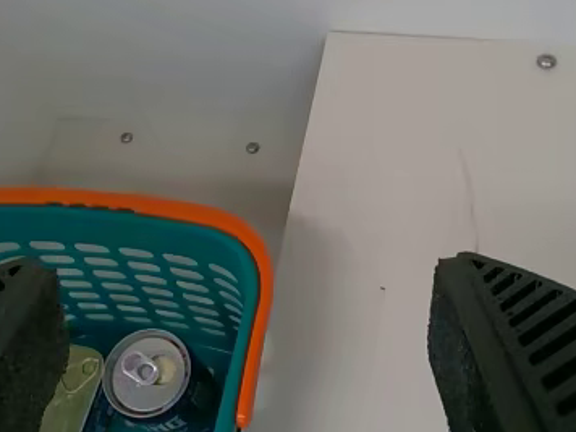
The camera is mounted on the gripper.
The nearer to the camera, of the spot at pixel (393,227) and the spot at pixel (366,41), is the spot at pixel (393,227).
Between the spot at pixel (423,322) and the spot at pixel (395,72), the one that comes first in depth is the spot at pixel (423,322).
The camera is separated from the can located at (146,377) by 37.8 cm.
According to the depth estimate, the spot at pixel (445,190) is 43.1 cm from the camera.
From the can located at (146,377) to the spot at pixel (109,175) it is 33.0 cm.
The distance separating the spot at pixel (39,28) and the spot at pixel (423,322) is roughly 42.8 cm.
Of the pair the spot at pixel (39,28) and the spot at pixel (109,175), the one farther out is the spot at pixel (109,175).
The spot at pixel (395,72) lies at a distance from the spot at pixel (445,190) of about 11.0 cm.
